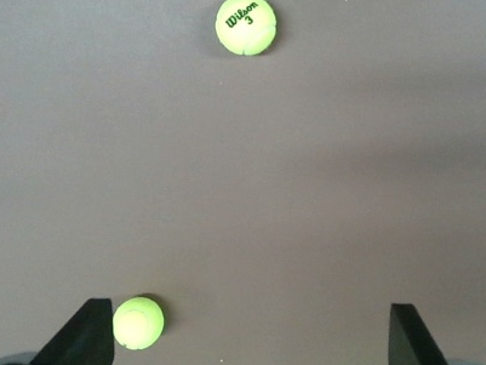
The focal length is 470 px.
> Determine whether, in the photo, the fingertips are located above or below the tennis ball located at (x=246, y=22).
below
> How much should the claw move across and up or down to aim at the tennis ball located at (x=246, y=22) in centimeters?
left by 2.8 and up by 17.2
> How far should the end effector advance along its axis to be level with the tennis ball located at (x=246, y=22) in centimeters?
36.4
